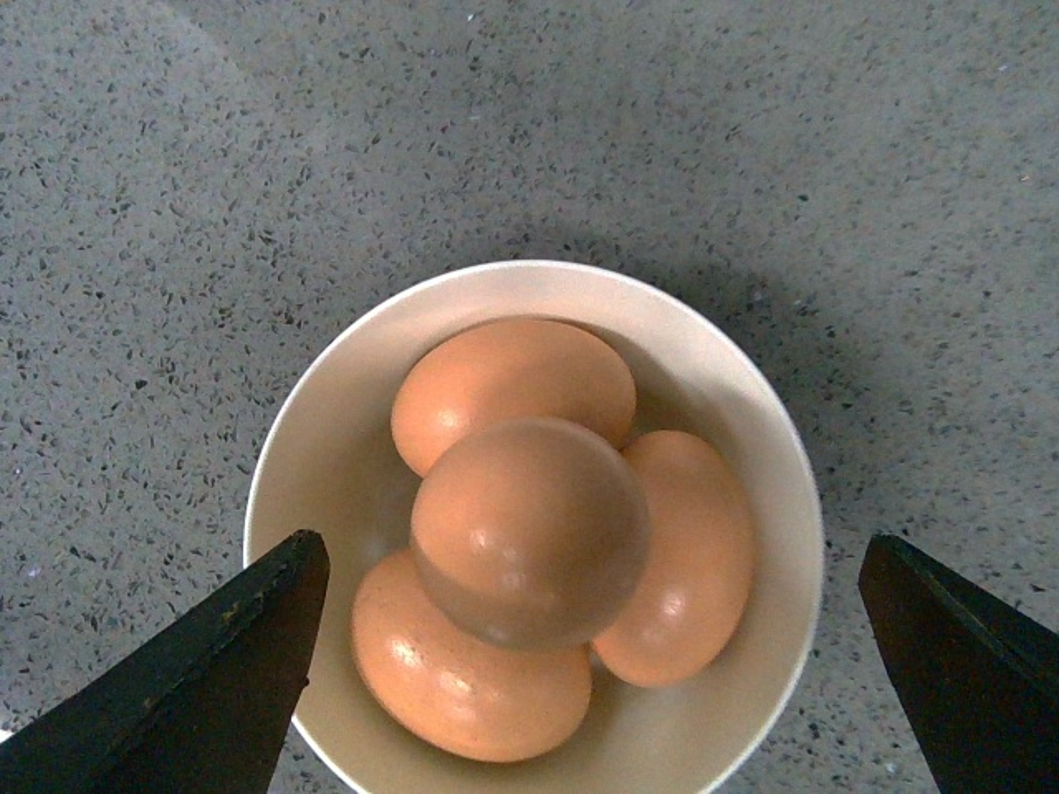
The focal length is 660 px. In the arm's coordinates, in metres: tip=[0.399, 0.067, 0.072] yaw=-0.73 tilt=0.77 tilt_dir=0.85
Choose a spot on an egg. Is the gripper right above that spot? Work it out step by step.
Egg: pixel (682, 612)
Spot straight below the gripper: (581, 552)
Error right in the image ≈ 0.023 m
Error up in the image ≈ -0.011 m
Image right, in the arm's axes = (cos(yaw), sin(yaw)) = (cos(-0.73), sin(-0.73)) = (0.745, -0.667)
Image up, in the arm's axes = (-sin(yaw), cos(yaw)) = (0.667, 0.745)
Move = error right × image right + error up × image up = 0.023 × (0.745, -0.667) + (-0.011) × (0.667, 0.745) = (0.010, -0.024) m
Goal = tip + move = (0.399, 0.067) + (0.010, -0.024) = (0.409, 0.043) m
Length of the move = √(0.010² + (-0.024)²) = 0.026 m
Lined up (within 0.02 m)? 0.026 ≥ 0.02, so no
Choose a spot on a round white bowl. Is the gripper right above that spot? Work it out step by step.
Round white bowl: pixel (333, 478)
Spot straight below the gripper: (581, 552)
Error right in the image ≈ -0.054 m
Error up in the image ≈ 0.017 m
Image right, in the arm's axes = (cos(yaw), sin(yaw)) = (cos(-0.73), sin(-0.73)) = (0.745, -0.667)
Image up, in the arm's axes = (-sin(yaw), cos(yaw)) = (0.667, 0.745)
Move = error right × image right + error up × image up = -0.054 × (0.745, -0.667) + 0.017 × (0.667, 0.745) = (-0.029, 0.049) m
Goal = tip + move = (0.399, 0.067) + (-0.029, 0.049) = (0.370, 0.116) m
Length of the move = √((-0.029)² + 0.049²) = 0.057 m
Lined up (within 0.02 m)? 0.057 ≥ 0.02, so no
